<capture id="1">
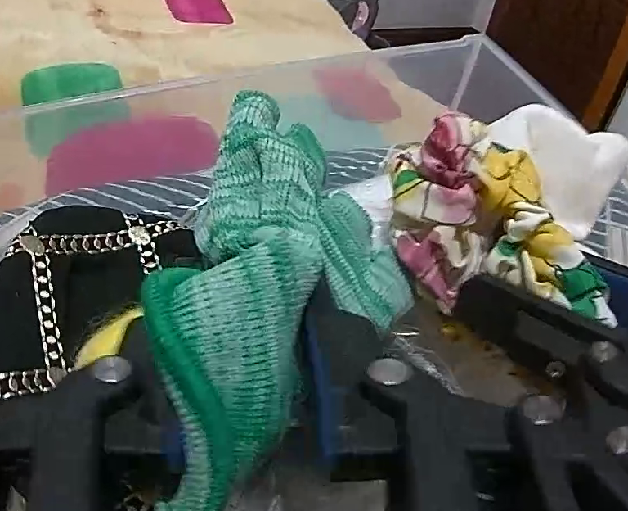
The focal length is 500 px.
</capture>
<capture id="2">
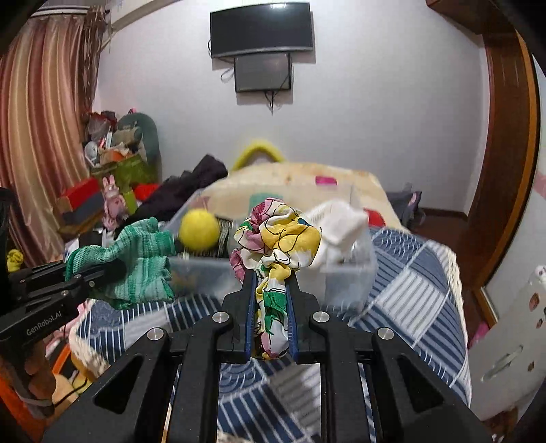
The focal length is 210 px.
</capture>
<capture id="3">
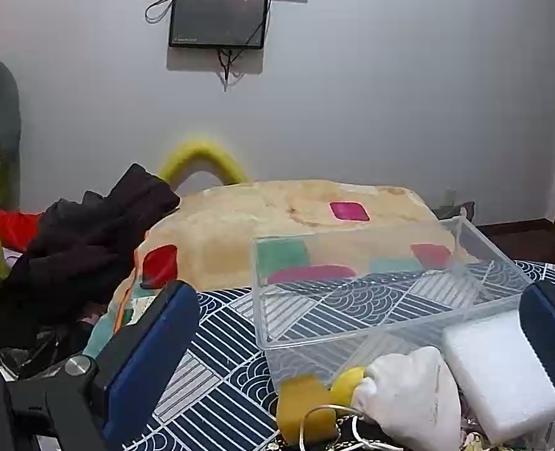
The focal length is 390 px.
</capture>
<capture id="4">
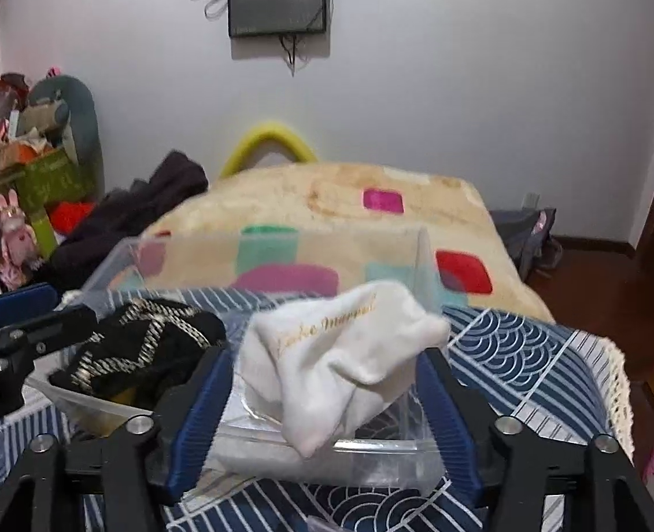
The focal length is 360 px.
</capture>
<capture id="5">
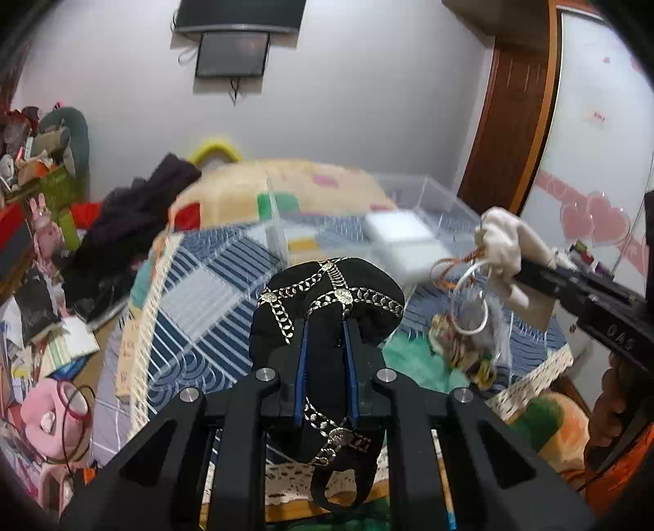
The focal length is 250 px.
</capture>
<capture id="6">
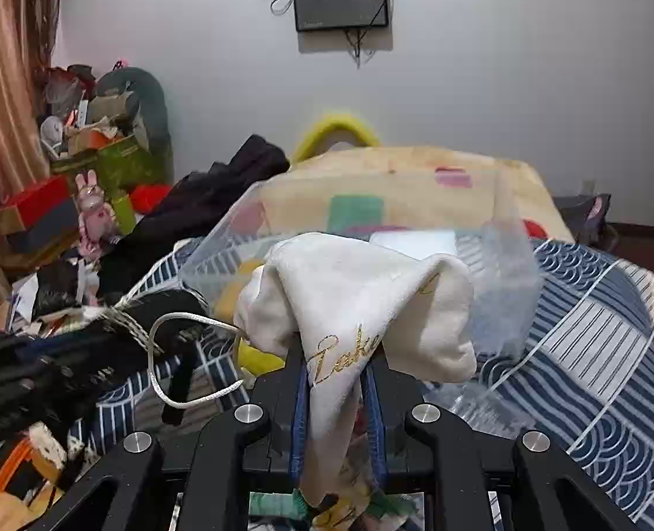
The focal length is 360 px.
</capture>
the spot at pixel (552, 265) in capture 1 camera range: 13.1 cm
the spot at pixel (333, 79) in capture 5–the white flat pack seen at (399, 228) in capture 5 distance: 148.0 cm
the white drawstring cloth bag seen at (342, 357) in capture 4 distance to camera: 16.6 cm
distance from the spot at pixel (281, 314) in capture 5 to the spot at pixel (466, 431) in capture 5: 10.7 cm
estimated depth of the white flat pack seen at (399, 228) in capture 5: 31.4 cm
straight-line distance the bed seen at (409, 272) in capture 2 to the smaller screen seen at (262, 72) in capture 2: 146.6 cm
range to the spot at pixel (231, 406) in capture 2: 14.0 cm
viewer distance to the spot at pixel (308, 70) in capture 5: 119.8 cm
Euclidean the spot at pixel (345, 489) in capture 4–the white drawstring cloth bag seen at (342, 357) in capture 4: 8.5 cm
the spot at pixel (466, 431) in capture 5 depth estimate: 5.0 cm
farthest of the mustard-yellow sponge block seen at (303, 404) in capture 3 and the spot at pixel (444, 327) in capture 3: the spot at pixel (444, 327) in capture 3
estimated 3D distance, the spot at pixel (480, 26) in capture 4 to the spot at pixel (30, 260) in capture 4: 186.2 cm
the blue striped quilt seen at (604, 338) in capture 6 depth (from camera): 21.0 cm
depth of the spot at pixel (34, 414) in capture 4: 21.2 cm
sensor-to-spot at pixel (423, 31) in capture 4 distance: 119.0 cm
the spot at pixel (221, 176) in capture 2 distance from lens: 88.0 cm
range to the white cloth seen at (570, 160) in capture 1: 17.6 cm
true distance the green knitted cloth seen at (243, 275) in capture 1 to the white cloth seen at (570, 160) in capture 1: 14.2 cm
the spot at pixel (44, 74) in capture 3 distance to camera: 140.4 cm
